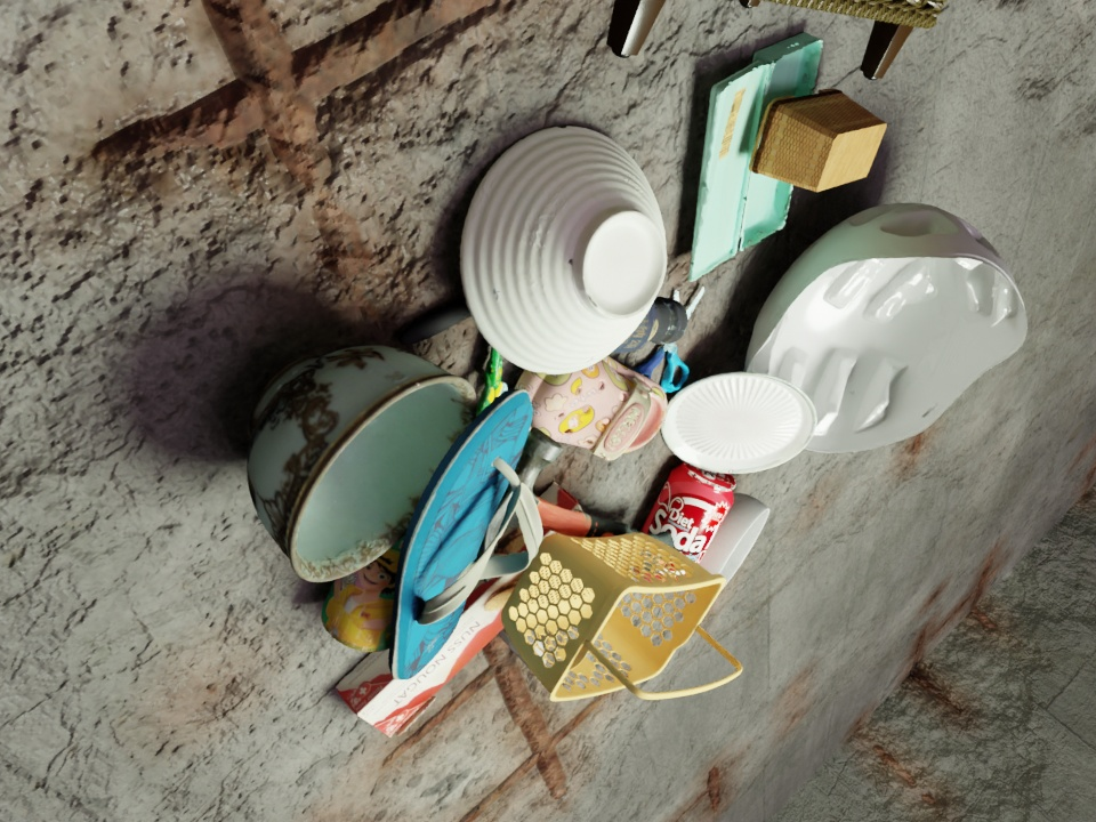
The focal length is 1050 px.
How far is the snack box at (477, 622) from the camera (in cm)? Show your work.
Edges: (357, 715), (581, 508)
Real size ≈ 28.4 cm
Size in the image = √((581 - 357)² + (715 - 508)²) = 305 px
Distance = focal length × real size / size in the image = 1050 × 28.4 / 305 = 97.8 cm
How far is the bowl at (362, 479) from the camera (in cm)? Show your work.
Edges: (430, 362), (301, 579)
Real size ≈ 16.3 cm
Size in the image = √((430 - 301)² + (579 - 362)²) = 252 px
Distance = focal length × real size / size in the image = 1050 × 16.3 / 252 = 67.9 cm
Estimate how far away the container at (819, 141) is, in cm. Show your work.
Edges: (757, 140), (882, 140)
Real size ≈ 10.3 cm
Size in the image = 882 - 757 = 125 px
Distance = focal length × real size / size in the image = 1050 × 10.3 / 125 = 86.5 cm
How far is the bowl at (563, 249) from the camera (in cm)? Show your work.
Edges: (563, 126), (563, 374)
Real size ≈ 17.2 cm
Size in the image = 374 - 126 = 248 px
Distance = focal length × real size / size in the image = 1050 × 17.2 / 248 = 72.8 cm
